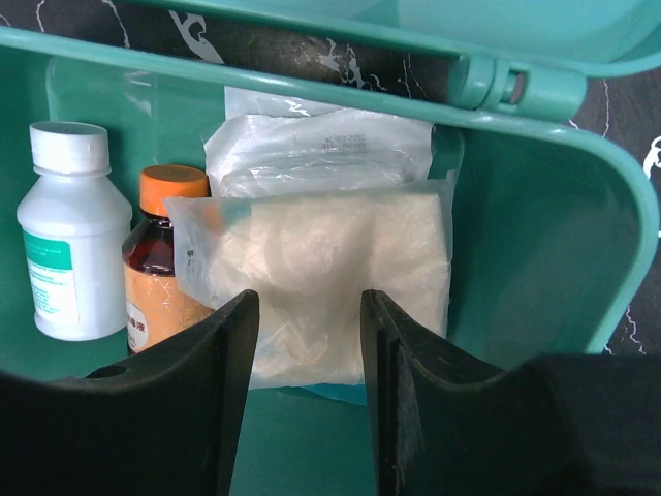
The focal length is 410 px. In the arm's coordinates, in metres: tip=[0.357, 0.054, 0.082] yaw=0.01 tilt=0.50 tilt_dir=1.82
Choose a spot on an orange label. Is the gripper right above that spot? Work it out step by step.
Orange label: pixel (159, 310)
Spot straight below the gripper: (311, 290)
Offset right in the picture ≈ -0.072 m
Offset up in the picture ≈ -0.024 m
Picture right, in the arm's axes = (cos(yaw), sin(yaw)) = (cos(0.01), sin(0.01)) = (1.000, 0.010)
Picture up, in the arm's axes = (-sin(yaw), cos(yaw)) = (-0.010, 1.000)
Move = offset right · picture right + offset up · picture up = -0.072 · (1.000, 0.010) + (-0.024) · (-0.010, 1.000) = (-0.072, -0.025) m
Goal = tip + move = (0.357, 0.054) + (-0.072, -0.025) = (0.285, 0.029) m
Length of the move = √((-0.072)² + (-0.025)²) = 0.076 m
Lined up (within 0.02 m)? 0.076 ≥ 0.02, so no
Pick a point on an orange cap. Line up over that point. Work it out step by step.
Orange cap: pixel (161, 181)
Spot straight below the gripper: (311, 290)
Offset right in the picture ≈ -0.067 m
Offset up in the picture ≈ 0.034 m
Picture right, in the arm's axes = (cos(yaw), sin(yaw)) = (cos(0.01), sin(0.01)) = (1.000, 0.010)
Picture up, in the arm's axes = (-sin(yaw), cos(yaw)) = (-0.010, 1.000)
Move = offset right · picture right + offset up · picture up = -0.067 · (1.000, 0.010) + 0.034 · (-0.010, 1.000) = (-0.067, 0.033) m
Goal = tip + move = (0.357, 0.054) + (-0.067, 0.033) = (0.290, 0.087) m
Length of the move = √((-0.067)² + 0.033²) = 0.075 m
Lined up to begin with (within 0.02 m)? 0.075 ≥ 0.02, so no
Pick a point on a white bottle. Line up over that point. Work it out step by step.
White bottle: pixel (74, 216)
Spot straight below the gripper: (311, 290)
Offset right in the picture ≈ -0.104 m
Offset up in the picture ≈ 0.019 m
Picture right, in the arm's axes = (cos(yaw), sin(yaw)) = (cos(0.01), sin(0.01)) = (1.000, 0.010)
Picture up, in the arm's axes = (-sin(yaw), cos(yaw)) = (-0.010, 1.000)
Move = offset right · picture right + offset up · picture up = -0.104 · (1.000, 0.010) + 0.019 · (-0.010, 1.000) = (-0.104, 0.018) m
Goal = tip + move = (0.357, 0.054) + (-0.104, 0.018) = (0.253, 0.072) m
Length of the move = √((-0.104)² + 0.018²) = 0.106 m
Lined up to begin with (within 0.02 m)? 0.106 ≥ 0.02, so no
